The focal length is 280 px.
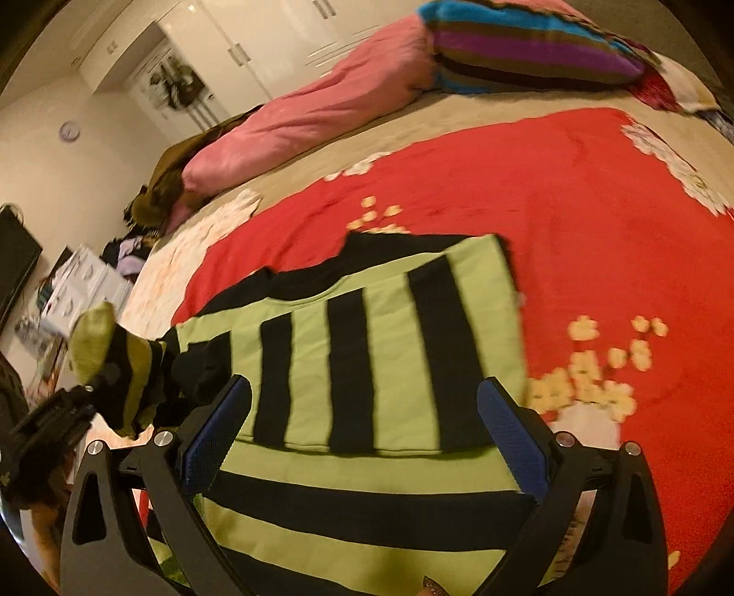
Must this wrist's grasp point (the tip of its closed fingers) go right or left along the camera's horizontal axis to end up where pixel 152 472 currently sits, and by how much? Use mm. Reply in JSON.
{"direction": "left", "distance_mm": 56}

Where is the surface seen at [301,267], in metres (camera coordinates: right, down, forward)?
(-0.079, -0.042, 0.344)

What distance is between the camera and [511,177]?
27.7 centimetres

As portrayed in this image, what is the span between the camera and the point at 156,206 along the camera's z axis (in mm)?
801

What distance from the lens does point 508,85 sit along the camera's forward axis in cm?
42.9

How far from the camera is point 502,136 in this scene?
0.330 metres

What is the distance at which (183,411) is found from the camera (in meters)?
0.266

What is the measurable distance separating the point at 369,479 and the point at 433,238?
0.222 metres

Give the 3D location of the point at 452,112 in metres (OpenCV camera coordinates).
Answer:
(0.186, -0.403, 0.481)

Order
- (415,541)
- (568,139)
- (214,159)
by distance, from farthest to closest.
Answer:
(214,159) → (568,139) → (415,541)

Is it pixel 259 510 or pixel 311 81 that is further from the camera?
pixel 311 81

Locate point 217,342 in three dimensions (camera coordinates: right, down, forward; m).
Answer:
(-0.173, 0.048, 0.296)

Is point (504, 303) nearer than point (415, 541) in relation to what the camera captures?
No

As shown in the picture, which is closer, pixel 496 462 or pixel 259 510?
pixel 496 462

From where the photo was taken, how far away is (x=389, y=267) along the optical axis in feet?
0.898

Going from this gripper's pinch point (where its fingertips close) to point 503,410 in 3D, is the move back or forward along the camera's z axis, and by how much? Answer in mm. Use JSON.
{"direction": "back", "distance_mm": 46}

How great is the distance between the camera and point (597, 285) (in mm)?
172

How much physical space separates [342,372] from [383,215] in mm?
198

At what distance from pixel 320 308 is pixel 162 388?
21.6cm

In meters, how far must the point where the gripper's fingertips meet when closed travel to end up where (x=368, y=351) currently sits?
0.106

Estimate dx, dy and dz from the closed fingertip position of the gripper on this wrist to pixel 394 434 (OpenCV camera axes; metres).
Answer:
(0.020, 0.056, 0.050)

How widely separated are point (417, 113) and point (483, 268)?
51.9cm

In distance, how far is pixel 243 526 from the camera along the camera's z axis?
175mm

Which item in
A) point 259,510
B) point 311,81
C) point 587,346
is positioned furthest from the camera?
point 311,81

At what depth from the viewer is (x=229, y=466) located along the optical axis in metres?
0.223

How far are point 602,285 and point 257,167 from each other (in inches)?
31.88

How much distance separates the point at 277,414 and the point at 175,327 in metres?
0.261
